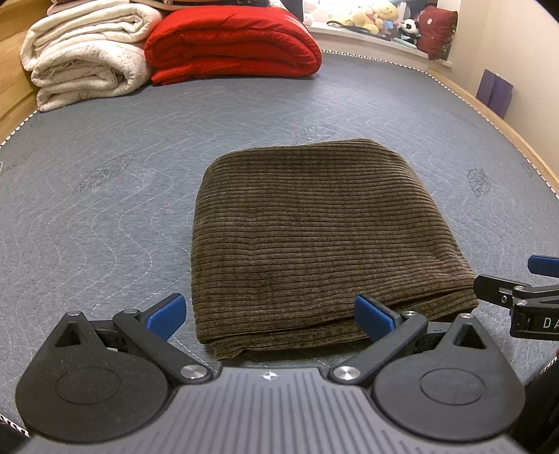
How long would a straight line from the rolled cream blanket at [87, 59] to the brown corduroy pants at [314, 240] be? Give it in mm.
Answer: roughly 842 mm
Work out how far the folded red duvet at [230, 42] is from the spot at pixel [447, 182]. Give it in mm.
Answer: I'd say 645 mm.
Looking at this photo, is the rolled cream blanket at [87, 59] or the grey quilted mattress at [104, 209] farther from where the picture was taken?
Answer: The rolled cream blanket is the farther one.
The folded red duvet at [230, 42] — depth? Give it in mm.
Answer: The folded red duvet at [230, 42] sits about 572 mm away.
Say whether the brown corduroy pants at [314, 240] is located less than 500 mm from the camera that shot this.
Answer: yep
